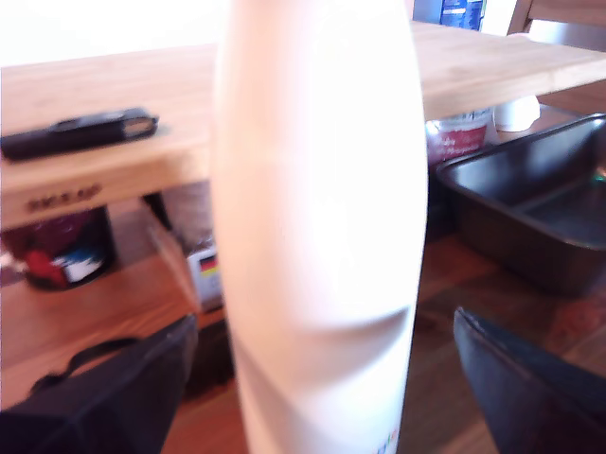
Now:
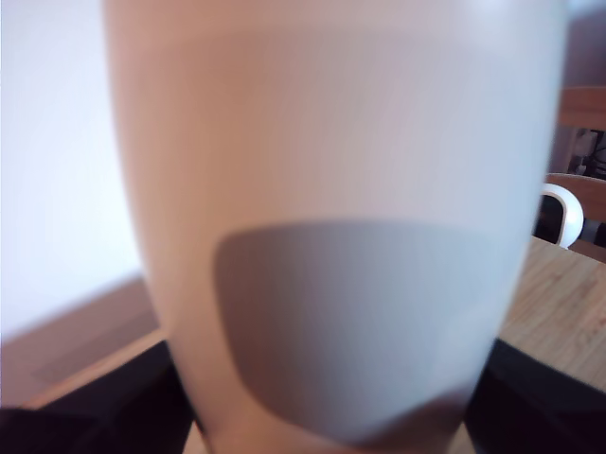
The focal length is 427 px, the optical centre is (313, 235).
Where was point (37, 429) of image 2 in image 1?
on the gripper
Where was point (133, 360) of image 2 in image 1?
on the gripper
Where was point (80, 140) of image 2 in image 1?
out of view
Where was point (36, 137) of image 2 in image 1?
out of view
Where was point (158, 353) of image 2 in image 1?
on the gripper
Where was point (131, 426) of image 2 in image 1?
on the gripper
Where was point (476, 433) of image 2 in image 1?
on the gripper
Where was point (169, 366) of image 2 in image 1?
on the gripper
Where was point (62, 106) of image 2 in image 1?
out of view
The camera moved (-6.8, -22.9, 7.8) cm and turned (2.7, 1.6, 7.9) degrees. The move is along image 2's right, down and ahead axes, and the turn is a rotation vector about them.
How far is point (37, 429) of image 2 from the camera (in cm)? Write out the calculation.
Match in image 1: it moves with the camera, so can't triangulate
Estimated depth: about 6.2 cm
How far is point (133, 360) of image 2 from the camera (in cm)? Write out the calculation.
Match in image 1: it moves with the camera, so can't triangulate
Estimated depth: about 10.1 cm
